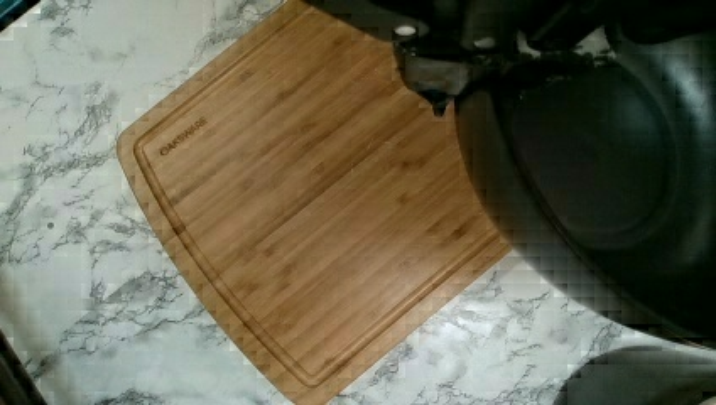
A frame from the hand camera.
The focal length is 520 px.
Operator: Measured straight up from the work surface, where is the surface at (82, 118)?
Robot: about 0.00 m
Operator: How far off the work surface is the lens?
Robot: about 0.45 m
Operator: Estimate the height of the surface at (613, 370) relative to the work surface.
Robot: about 0.03 m
